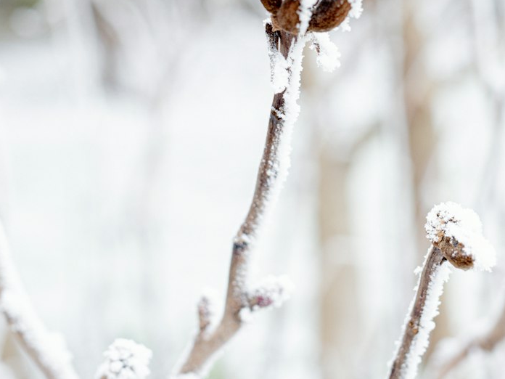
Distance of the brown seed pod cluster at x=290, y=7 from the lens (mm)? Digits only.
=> 245
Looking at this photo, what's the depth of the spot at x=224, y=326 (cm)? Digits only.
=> 31.1
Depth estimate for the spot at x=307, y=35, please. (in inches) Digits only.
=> 9.9
